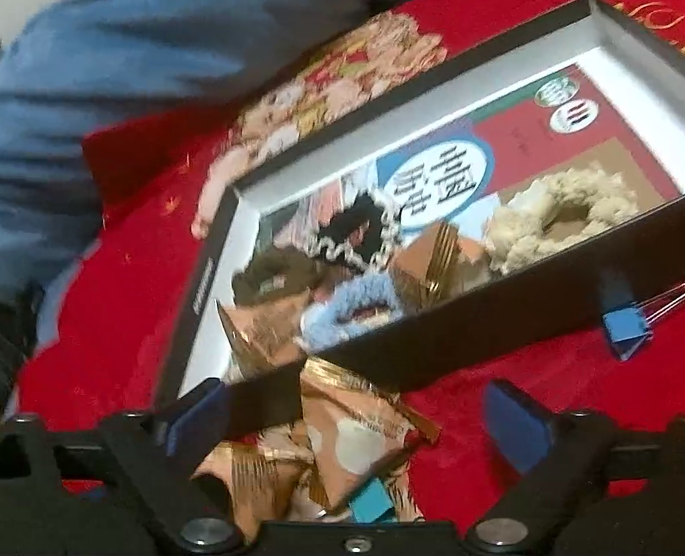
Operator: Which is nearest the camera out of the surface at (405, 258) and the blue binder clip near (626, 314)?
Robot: the blue binder clip near (626, 314)
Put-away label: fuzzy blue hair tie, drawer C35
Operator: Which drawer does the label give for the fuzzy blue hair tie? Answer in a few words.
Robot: Drawer C35
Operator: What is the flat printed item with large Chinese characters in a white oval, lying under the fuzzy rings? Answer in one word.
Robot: Book
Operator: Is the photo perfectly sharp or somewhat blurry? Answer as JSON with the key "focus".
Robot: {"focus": "somewhat blurry"}
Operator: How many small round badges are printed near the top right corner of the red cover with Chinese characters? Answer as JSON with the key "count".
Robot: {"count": 2}
